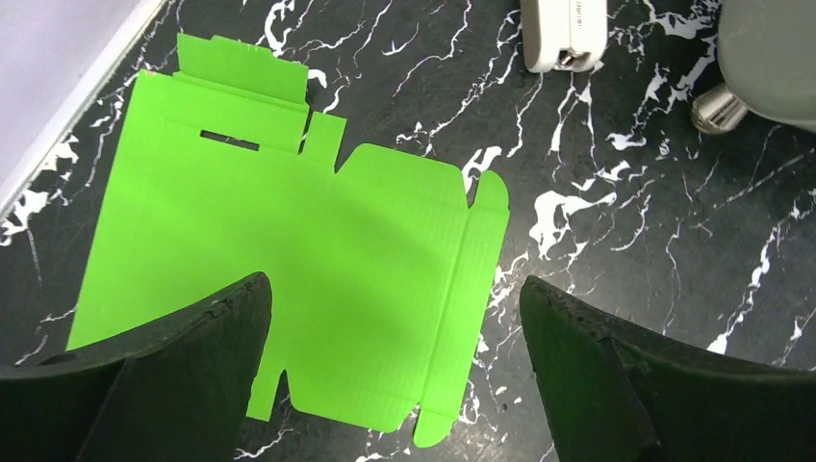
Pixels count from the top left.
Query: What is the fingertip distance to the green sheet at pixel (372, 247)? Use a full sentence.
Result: The gap from the gripper tips to the green sheet at pixel (372, 247) is around 9.4 cm.
